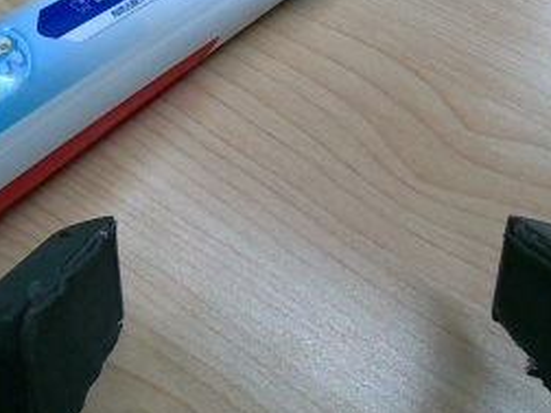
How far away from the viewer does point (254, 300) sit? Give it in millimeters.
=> 117 millimeters
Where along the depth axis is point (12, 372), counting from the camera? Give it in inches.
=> 2.4 inches
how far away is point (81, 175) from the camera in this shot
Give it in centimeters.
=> 13.4 centimeters
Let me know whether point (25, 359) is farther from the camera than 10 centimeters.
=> no
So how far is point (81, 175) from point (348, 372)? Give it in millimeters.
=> 90 millimeters
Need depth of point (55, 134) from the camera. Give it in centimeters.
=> 11.9 centimeters
